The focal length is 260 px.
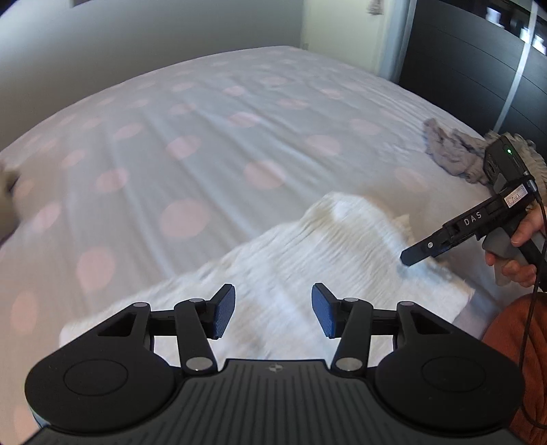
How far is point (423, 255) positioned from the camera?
24.9 centimetres

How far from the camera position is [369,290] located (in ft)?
0.913

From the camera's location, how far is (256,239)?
0.323 m

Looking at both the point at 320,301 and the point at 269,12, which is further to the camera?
the point at 269,12

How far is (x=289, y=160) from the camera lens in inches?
17.01

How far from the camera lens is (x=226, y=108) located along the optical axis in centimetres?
55.6

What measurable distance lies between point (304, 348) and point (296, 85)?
70.0 centimetres

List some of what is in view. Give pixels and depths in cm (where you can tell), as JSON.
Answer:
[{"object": "crumpled grey garment", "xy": [451, 150], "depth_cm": 44.9}, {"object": "polka-dot bed sheet", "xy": [204, 144], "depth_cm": 45.8}, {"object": "white crinkled cloth", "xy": [307, 253], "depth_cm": 31.0}, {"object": "orange-red fabric", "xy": [507, 329]}, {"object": "dark wardrobe", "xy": [478, 68]}]

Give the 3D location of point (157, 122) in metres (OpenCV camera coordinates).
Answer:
(-0.277, -0.252, 0.520)

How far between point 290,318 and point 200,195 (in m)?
0.223

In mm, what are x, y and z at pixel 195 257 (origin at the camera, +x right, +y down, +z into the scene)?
(-98, 35, 303)

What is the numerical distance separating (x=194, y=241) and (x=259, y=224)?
0.090 m

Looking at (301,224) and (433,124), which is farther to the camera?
(433,124)

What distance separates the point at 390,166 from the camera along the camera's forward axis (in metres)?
0.444

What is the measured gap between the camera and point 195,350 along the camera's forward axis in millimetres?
67

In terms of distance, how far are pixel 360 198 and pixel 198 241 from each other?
0.237 m

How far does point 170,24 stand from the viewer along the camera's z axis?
120.6 centimetres

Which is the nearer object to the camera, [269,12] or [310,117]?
[310,117]
